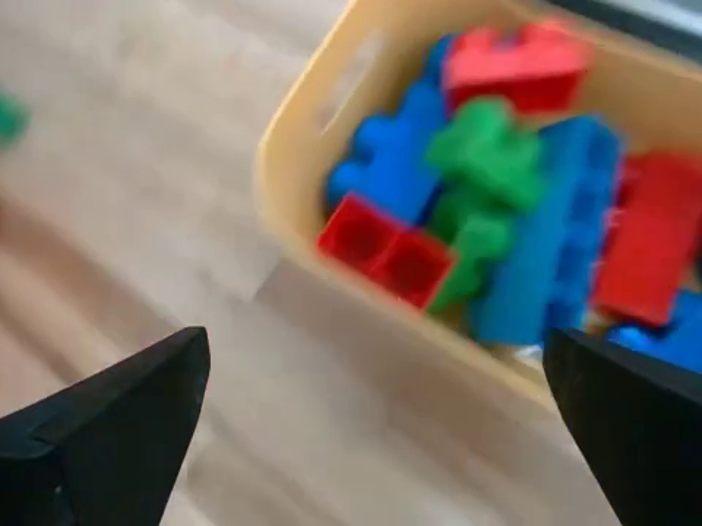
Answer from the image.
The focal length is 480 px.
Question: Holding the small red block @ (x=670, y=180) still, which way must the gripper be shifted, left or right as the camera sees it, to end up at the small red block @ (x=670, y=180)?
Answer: right

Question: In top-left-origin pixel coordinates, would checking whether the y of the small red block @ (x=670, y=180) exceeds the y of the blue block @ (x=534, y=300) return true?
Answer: no

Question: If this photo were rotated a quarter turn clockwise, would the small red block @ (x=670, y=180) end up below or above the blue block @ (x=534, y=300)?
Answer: below

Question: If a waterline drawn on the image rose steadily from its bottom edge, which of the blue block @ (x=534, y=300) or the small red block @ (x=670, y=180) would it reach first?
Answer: the blue block

